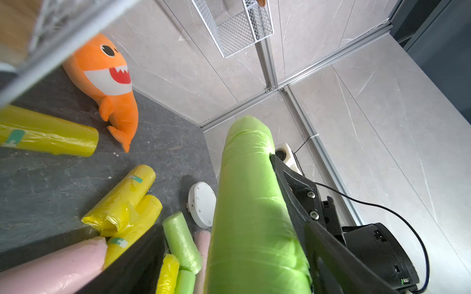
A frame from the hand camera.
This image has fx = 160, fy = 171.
Seen from the wrist camera, the pink roll at column 61, row 272 is offset from the fingertips by 20.2 centimetres to the left.
The arm brings its fingertips to the green roll at column 182, row 246 by translating the gripper 12.1 centimetres to the left, 28.6 centimetres down and 17.2 centimetres forward.
In the wrist camera frame, the gripper points at the pink roll at column 61, row 272 by going down.
Measured from the fingertips, the yellow roll at column 113, row 213 is 25.9 centimetres away.
